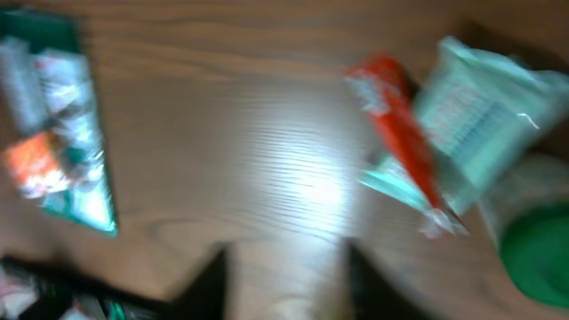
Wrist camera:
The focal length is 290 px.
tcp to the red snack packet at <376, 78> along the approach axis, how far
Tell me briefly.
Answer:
The approach-axis offset between the TCP and the red snack packet at <376, 78> is 0.155 m.
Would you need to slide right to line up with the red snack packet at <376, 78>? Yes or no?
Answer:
Yes
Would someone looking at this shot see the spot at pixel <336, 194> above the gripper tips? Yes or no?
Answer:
Yes.
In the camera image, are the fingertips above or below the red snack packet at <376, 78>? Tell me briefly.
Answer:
In the camera image, the fingertips are below the red snack packet at <376, 78>.
